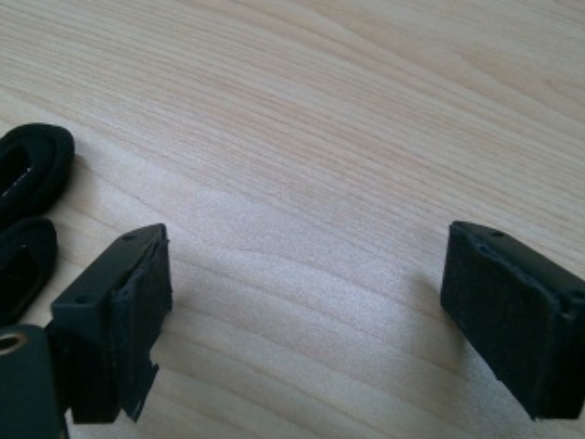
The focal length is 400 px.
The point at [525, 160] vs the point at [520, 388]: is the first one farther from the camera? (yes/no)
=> yes
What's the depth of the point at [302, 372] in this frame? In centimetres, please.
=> I'd estimate 9.8 cm.
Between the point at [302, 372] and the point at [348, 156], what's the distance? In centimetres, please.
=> Looks like 7.0 cm.
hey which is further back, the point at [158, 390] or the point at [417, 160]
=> The more distant is the point at [417, 160].
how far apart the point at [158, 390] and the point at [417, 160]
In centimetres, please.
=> roughly 10.4 cm
